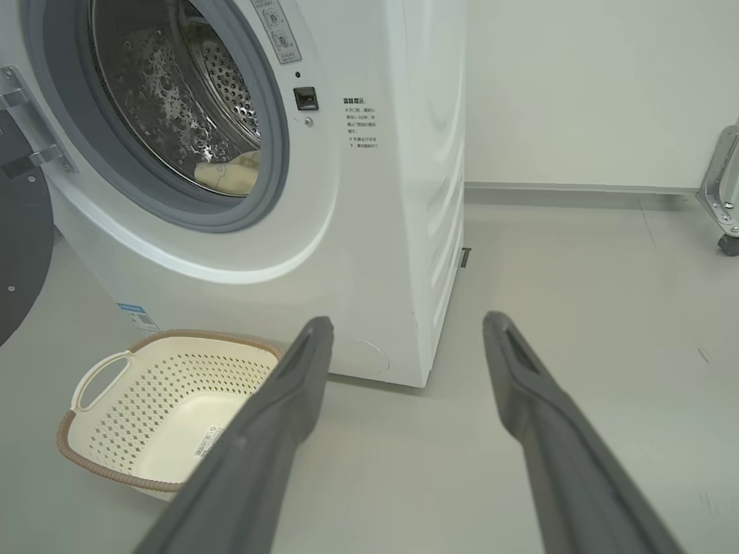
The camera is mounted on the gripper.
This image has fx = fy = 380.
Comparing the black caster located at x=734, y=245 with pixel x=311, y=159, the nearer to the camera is pixel x=311, y=159.
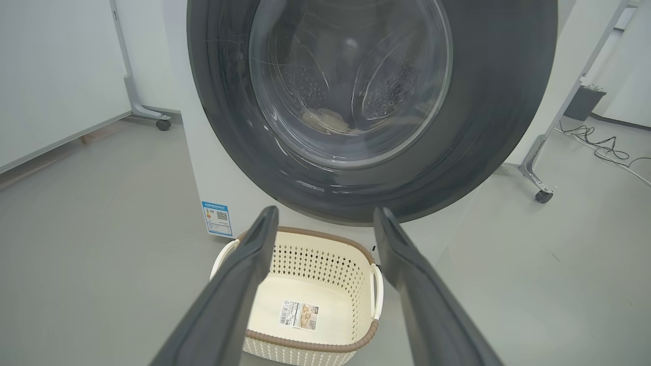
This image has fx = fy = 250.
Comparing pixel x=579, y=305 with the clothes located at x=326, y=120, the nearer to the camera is the clothes located at x=326, y=120.
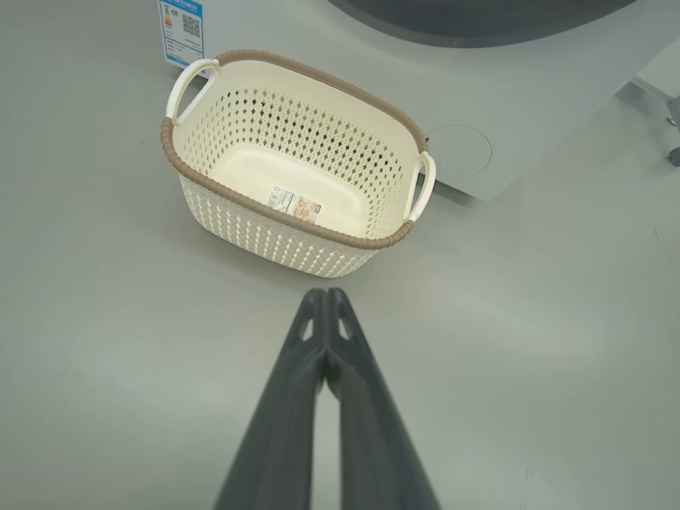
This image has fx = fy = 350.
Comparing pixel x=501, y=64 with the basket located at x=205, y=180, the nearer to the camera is the basket located at x=205, y=180.
